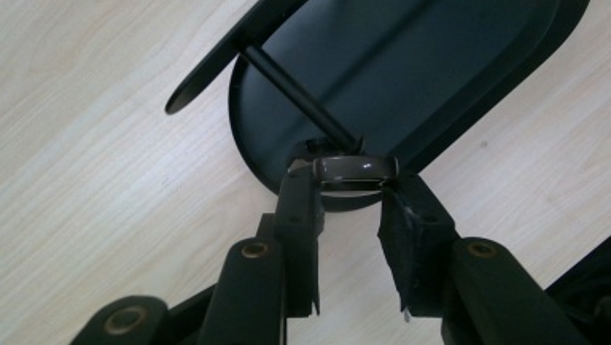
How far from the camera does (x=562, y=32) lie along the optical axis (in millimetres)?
254

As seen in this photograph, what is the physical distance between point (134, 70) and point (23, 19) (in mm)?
79

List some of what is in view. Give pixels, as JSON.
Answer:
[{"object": "dark ring", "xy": [355, 169]}]

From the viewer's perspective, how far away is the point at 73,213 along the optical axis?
0.27 meters

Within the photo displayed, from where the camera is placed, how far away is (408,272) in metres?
0.08

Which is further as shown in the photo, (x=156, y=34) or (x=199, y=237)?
(x=199, y=237)

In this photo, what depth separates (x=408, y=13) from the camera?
0.845ft

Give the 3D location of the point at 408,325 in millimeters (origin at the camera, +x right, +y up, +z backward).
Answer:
(93, -138, -308)

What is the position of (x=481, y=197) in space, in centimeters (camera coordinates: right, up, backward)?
(15.1, -2.2, -29.1)

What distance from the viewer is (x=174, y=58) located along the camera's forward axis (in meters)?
0.26

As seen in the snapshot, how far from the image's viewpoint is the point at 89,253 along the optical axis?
27.6cm

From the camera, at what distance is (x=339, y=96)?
0.874 feet

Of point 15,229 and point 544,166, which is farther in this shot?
point 544,166

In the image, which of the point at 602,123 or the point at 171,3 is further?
the point at 602,123

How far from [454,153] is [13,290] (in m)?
0.37

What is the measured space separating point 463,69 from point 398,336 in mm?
238

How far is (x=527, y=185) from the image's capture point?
0.957ft

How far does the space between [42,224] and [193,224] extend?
4.47 inches
